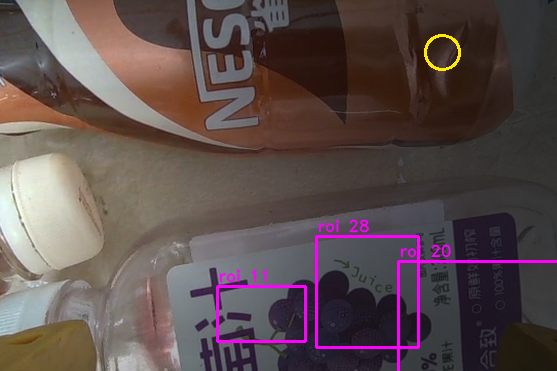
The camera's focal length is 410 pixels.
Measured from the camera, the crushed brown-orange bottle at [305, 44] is 8 cm away.
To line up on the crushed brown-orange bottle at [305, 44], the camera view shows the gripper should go up.
